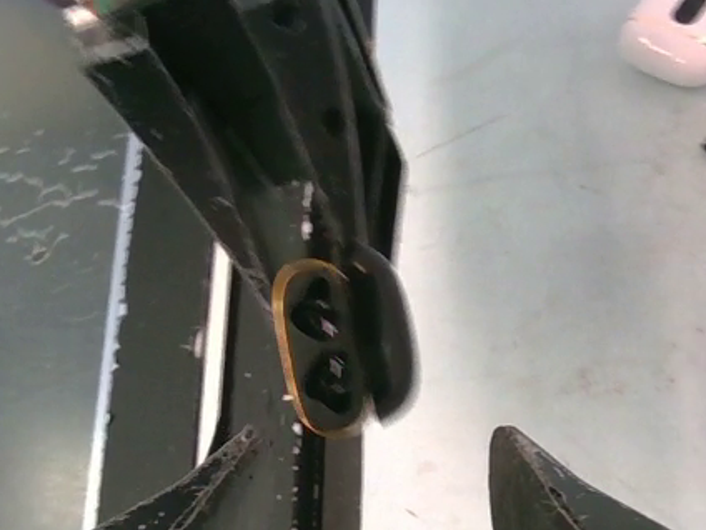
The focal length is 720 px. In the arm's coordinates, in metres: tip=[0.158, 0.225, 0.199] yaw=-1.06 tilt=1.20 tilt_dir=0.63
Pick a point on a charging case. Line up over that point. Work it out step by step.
Charging case: pixel (686, 24)
Going straight down, the gripper lands at: (515, 516)
Offset right in the picture ≈ 0.098 m
Offset up in the picture ≈ 0.218 m
Picture right, in the arm's axes = (cos(yaw), sin(yaw)) = (cos(-1.06), sin(-1.06)) = (0.489, -0.872)
Picture up, in the arm's axes = (-sin(yaw), cos(yaw)) = (0.872, 0.489)
Move = offset right × picture right + offset up × picture up = 0.098 × (0.489, -0.872) + 0.218 × (0.872, 0.489) = (0.238, 0.021) m
Target = tip + move = (0.158, 0.225) + (0.238, 0.021) = (0.396, 0.246) m
Distance to move = √(0.238² + 0.021²) = 0.239 m
Lined up before the move (within 0.02 m)? 0.239 ≥ 0.02, so no
